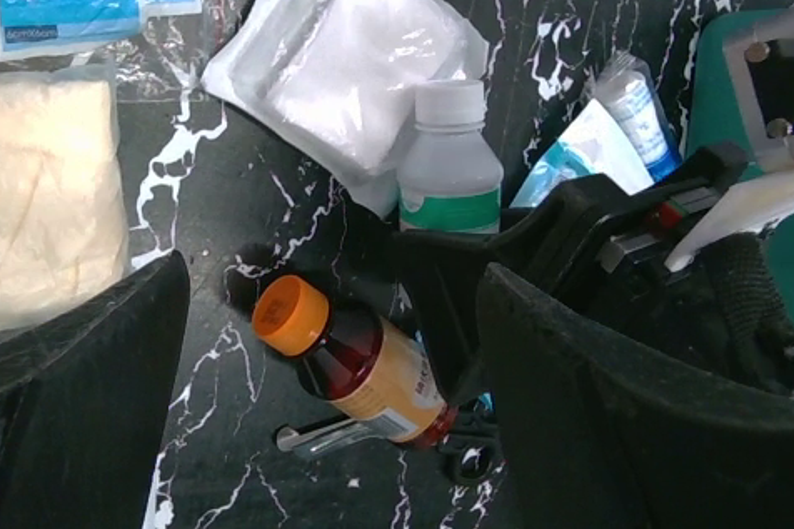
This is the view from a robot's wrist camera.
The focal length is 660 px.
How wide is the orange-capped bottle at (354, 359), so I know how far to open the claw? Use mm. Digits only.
40

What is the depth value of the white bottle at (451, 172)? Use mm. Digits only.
272

